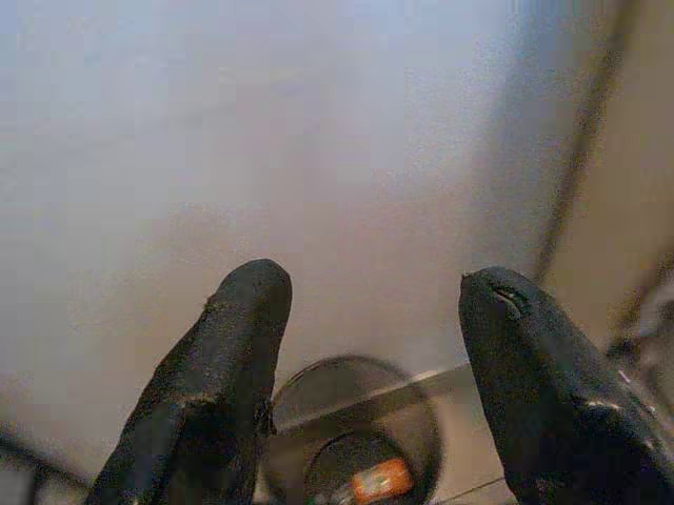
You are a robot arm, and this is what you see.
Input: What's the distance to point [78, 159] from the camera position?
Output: approximately 372 millimeters
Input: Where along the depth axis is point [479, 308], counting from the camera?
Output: approximately 89 millimeters
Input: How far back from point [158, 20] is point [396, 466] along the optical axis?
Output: approximately 379 millimeters
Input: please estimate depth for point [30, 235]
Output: approximately 408 millimeters
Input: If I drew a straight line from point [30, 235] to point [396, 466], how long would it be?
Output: approximately 607 millimeters
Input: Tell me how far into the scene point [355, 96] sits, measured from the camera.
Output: approximately 400 millimeters
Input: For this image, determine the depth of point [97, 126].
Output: approximately 358 millimeters
